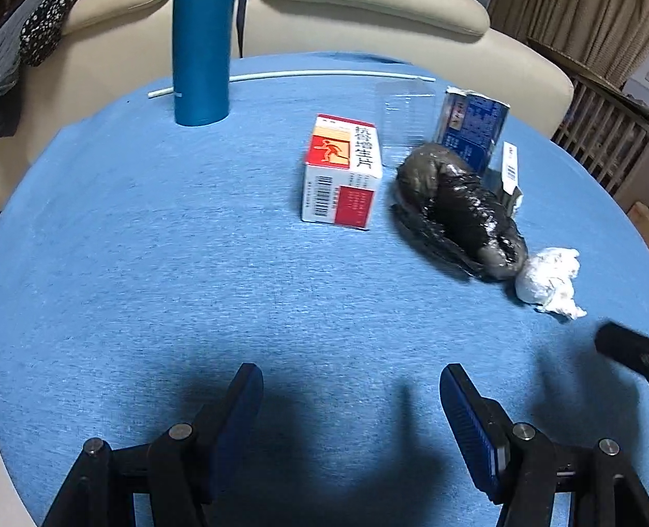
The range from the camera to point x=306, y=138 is 30.1 centimetres.
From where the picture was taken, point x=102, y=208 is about 20.7 centimetres away.
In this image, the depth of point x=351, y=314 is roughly 17.4 centimetres.
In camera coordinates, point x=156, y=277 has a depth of 17.3 centimetres.
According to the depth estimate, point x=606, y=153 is 128.8 centimetres from the camera.
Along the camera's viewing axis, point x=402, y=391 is 14.6 centimetres out.
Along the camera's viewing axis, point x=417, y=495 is 11.1 centimetres out.
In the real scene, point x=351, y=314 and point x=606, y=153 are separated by 215.2 centimetres, point to point.
